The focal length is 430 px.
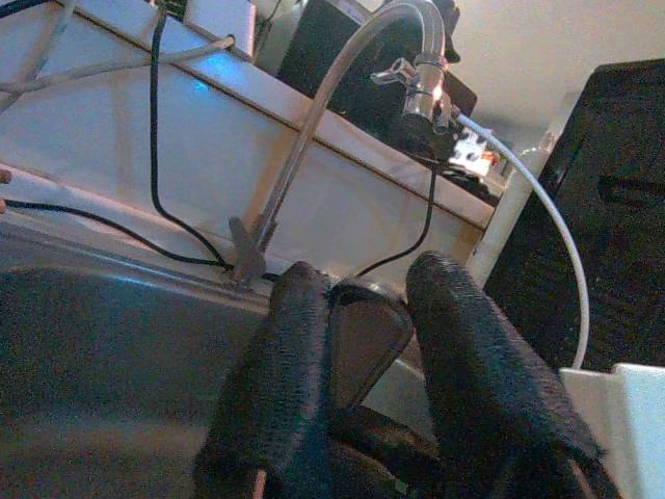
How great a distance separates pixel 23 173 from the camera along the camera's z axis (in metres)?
0.40

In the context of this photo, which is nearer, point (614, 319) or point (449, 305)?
point (449, 305)

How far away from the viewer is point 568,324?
1.554 feet

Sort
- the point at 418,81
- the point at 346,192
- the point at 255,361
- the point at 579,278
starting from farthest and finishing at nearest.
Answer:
the point at 346,192
the point at 579,278
the point at 418,81
the point at 255,361

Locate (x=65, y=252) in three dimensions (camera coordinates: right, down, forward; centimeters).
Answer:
(-24.1, 0.1, 37.0)

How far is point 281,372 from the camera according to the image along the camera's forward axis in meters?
0.06

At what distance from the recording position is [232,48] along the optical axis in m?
0.42

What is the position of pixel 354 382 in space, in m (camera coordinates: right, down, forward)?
(0.006, 0.038, 0.122)

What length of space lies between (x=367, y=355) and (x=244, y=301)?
0.38 metres

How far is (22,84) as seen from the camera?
1.185 ft

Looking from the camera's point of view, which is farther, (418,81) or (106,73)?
(106,73)

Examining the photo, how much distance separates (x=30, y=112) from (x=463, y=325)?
0.46 m

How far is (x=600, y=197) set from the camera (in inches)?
19.13

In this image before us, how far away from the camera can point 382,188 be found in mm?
591

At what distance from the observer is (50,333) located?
35.2 cm

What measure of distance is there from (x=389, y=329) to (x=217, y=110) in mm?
421

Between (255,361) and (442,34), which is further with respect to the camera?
(442,34)

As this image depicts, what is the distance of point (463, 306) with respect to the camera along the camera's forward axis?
75 mm

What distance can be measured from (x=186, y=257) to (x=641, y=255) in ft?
1.65

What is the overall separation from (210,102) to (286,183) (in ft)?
0.39

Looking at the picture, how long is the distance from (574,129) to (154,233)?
1.755 ft

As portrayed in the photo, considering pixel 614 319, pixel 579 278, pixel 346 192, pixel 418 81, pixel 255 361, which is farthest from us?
pixel 346 192

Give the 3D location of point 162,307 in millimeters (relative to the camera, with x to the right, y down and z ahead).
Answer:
(-172, 56, 414)
